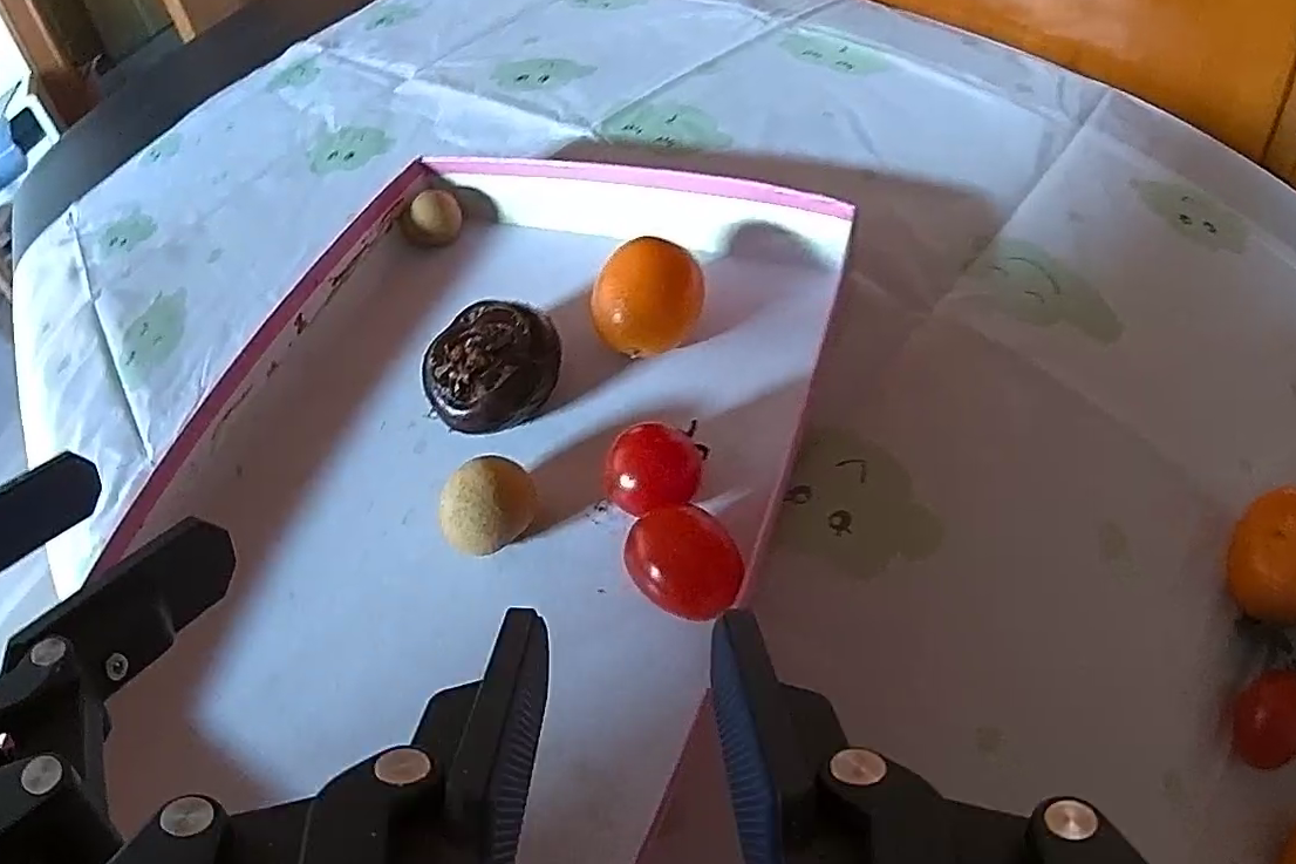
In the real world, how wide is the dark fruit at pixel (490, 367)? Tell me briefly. Best guess: 0.044 m.
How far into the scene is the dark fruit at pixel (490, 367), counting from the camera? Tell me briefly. It's roughly 0.212 m from the lens.
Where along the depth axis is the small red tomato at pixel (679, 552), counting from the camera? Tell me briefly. The small red tomato at pixel (679, 552) sits about 0.169 m away.
